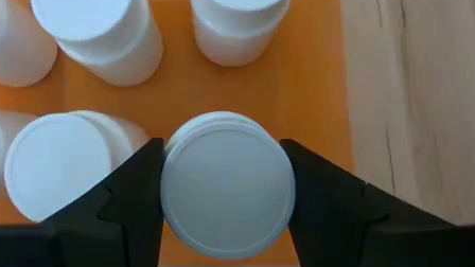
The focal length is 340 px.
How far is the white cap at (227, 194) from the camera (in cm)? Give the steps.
Actual span ≈ 3.8 cm
Opposite edges: (227, 121), (227, 257)
Span in pixels = 257 − 121 = 136 px
Depth = focal length × actual span ÷ span in pixels = 340 × 3.8 ÷ 136 = 9.5 cm
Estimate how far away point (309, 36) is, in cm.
18.9
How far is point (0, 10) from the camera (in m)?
0.138
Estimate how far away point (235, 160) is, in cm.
9.7
